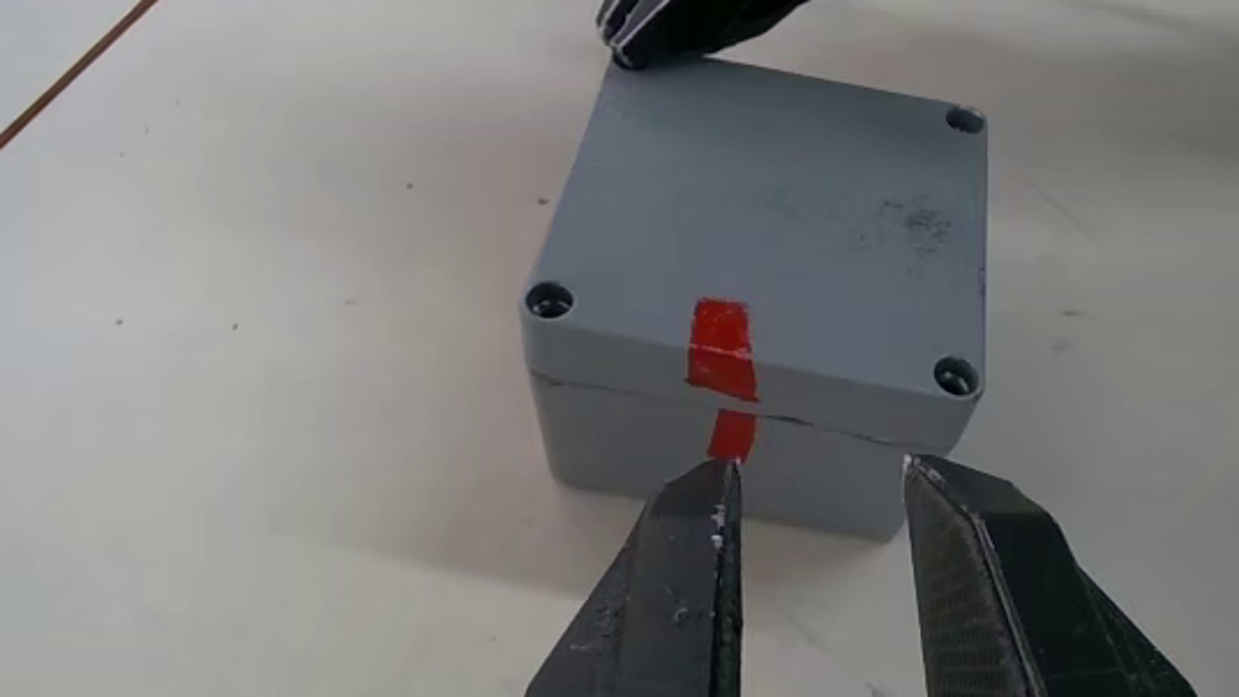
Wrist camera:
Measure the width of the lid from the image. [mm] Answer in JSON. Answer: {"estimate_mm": 75}
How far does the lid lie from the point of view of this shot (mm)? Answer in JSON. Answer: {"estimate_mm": 158}
